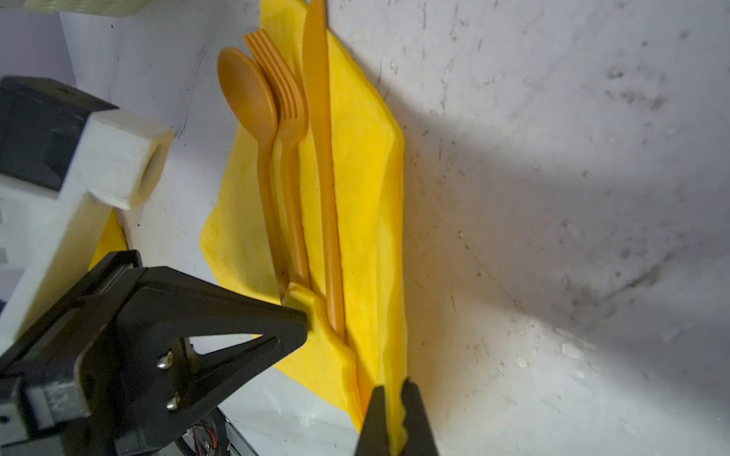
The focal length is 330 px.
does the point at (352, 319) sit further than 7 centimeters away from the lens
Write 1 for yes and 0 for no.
1

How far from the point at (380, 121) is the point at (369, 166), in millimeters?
18 millimeters

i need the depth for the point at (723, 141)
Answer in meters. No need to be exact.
0.07 meters

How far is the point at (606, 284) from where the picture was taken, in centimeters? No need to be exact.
9 centimeters

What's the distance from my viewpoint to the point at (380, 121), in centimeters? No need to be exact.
13 centimeters

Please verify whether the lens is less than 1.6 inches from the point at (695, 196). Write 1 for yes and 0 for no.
0

